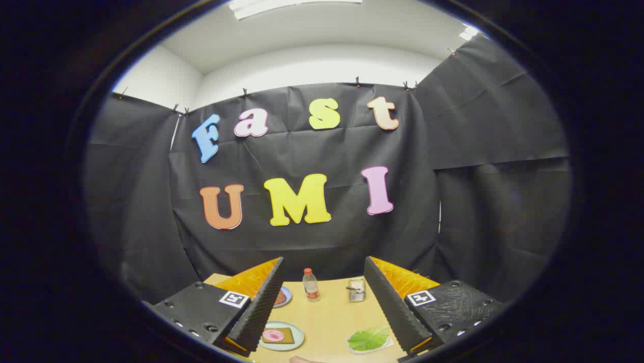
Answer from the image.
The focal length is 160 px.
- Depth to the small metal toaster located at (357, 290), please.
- 54 centimeters
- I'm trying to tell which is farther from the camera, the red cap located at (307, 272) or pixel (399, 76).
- pixel (399, 76)
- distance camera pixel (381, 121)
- 94 centimeters
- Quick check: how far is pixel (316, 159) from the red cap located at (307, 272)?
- 67 centimeters
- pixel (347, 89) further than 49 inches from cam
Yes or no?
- no
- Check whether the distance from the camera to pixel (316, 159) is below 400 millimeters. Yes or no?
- no
